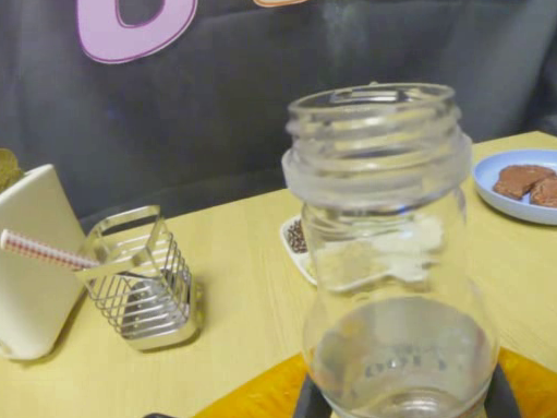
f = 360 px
From where the picture was taken, the surface at x=496, y=415 is about 81 millimetres away.
The estimated distance from the surface at x=223, y=165 to the surface at x=273, y=166 is 90 millimetres.
The image puts the surface at x=273, y=166 at a depth of 649 millimetres.
In this image, the depth of the surface at x=145, y=44 is roughly 532 millimetres.
The surface at x=142, y=354 appears at a camera distance of 271 millimetres.
The surface at x=223, y=165 is at a depth of 639 millimetres.
In terms of distance to the camera, between the surface at x=397, y=140 and the surface at x=173, y=106 the larger belongs to the surface at x=173, y=106.
From the surface at x=496, y=415 to the surface at x=173, y=106 it is 627 millimetres.
